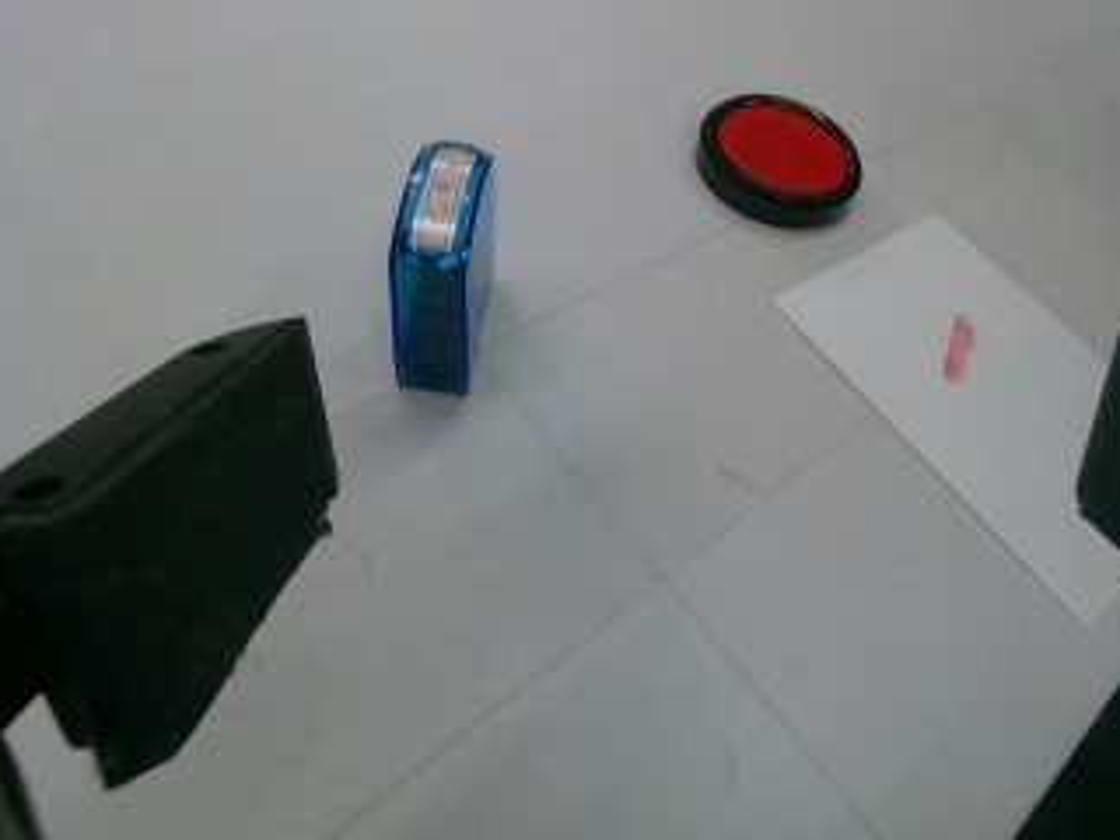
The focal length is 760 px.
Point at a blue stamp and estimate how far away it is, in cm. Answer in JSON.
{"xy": [439, 267], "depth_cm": 18.6}
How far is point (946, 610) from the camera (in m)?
0.225
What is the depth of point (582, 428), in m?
0.231
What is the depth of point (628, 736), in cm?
18.6
